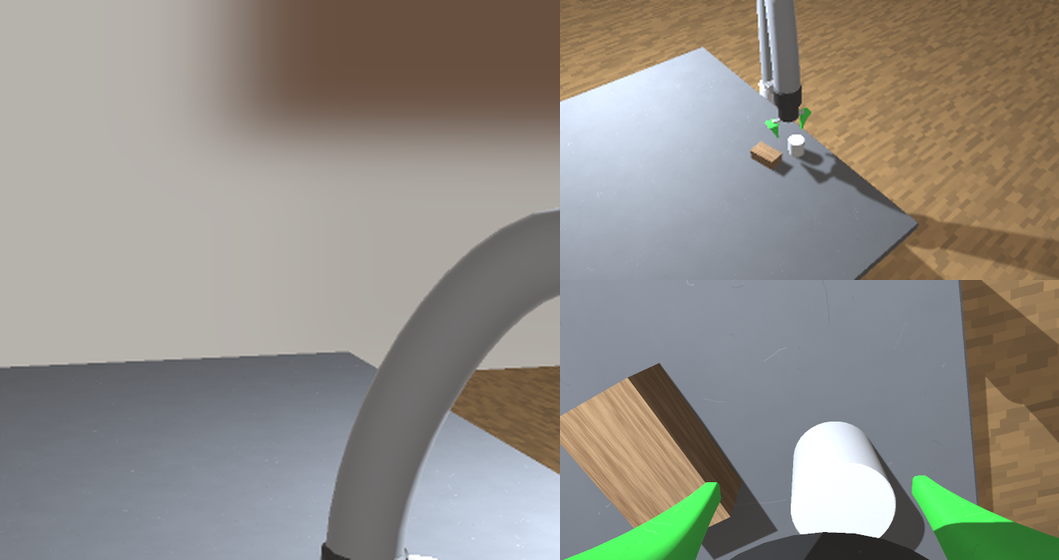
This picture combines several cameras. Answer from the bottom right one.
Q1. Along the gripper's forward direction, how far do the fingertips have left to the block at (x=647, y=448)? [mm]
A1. 30 millimeters in the pointing direction.

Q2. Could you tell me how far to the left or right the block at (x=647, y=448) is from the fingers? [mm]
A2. I'd say 75 millimeters to the left.

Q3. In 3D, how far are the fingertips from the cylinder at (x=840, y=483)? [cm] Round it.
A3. It's 2 centimeters.

